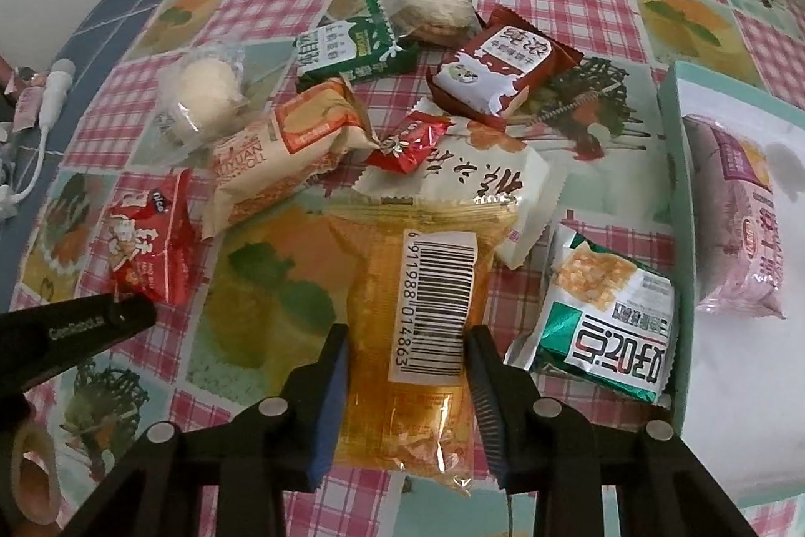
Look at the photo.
To fit around the barcode near column 437, row 262, the fingers should spread 2.1cm.
The pink packet near column 726, row 217 and the green-white packet near column 608, row 313 sit about 7.4cm from each other.
The camera is separated from the pink packet near column 726, row 217 by 12.5cm.
The green-white packet near column 608, row 313 has a depth from the camera of 13.0cm.
